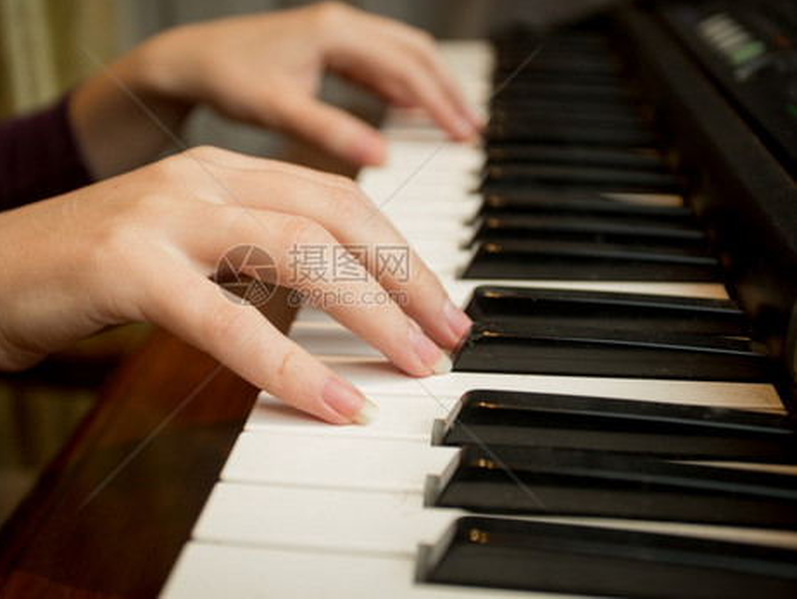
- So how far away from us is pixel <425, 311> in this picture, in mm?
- roughly 330 mm
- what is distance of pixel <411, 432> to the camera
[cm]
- roughly 30 cm
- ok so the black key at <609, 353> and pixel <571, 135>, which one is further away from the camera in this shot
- pixel <571, 135>
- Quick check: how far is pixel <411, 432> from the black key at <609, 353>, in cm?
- roughly 7 cm
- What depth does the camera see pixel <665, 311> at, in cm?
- roughly 34 cm
